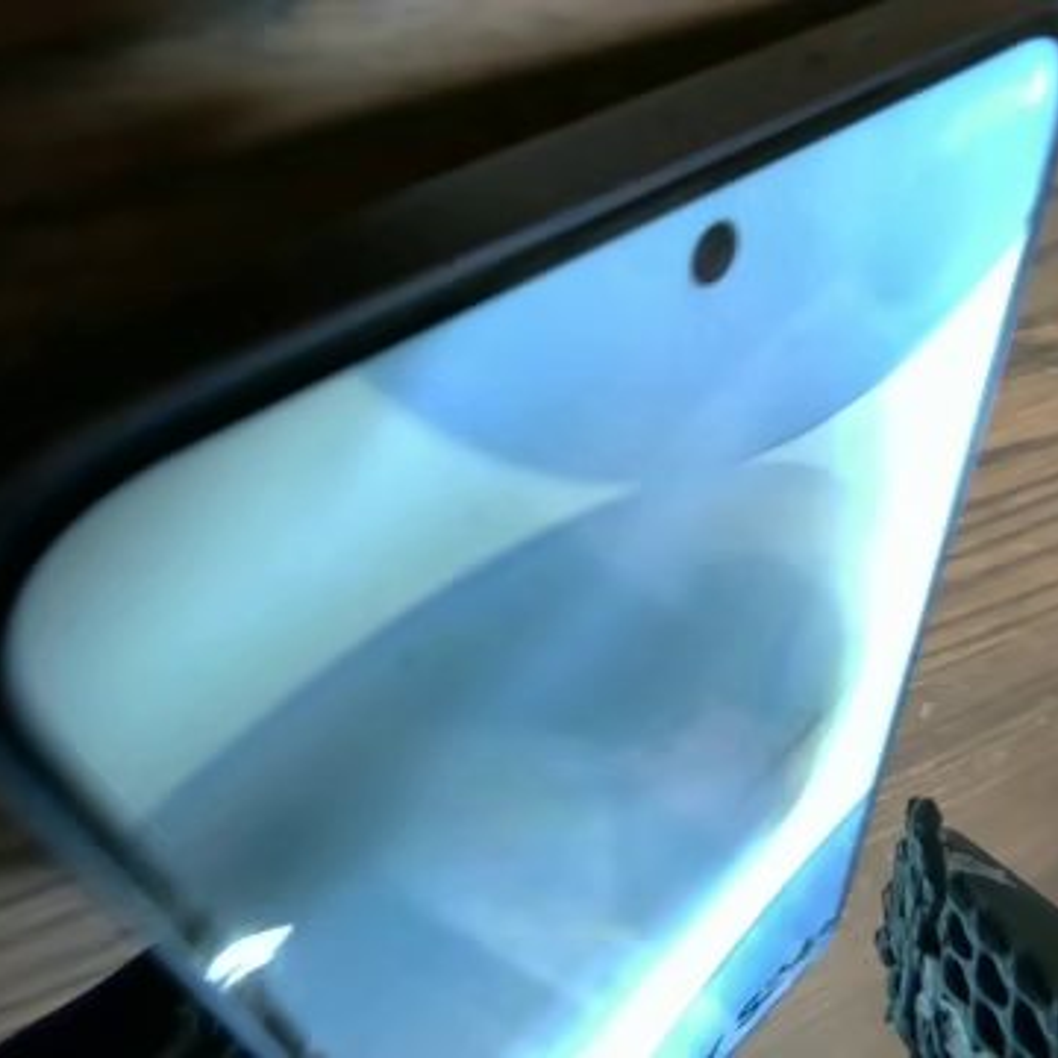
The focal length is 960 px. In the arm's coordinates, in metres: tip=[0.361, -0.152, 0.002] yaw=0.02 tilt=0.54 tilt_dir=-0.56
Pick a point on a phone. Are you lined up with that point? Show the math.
Phone: pixel (421, 589)
Spot straight below the gripper: (627, 857)
Offset right in the picture ≈ -0.015 m
Offset up in the picture ≈ 0.047 m
Picture right, in the arm's axes = (cos(yaw), sin(yaw)) = (cos(0.02), sin(0.02)) = (1.000, 0.020)
Picture up, in the arm's axes = (-sin(yaw), cos(yaw)) = (-0.020, 1.000)
Move = offset right × picture right + offset up × picture up = -0.015 × (1.000, 0.020) + 0.047 × (-0.020, 1.000) = (-0.016, 0.047) m
Goal = tip + move = (0.361, -0.152) + (-0.016, 0.047) = (0.345, -0.105) m
Distance to move = √((-0.016)² + 0.047²) = 0.050 m
Lined up (within 0.02 m)? 0.050 ≥ 0.02, so no
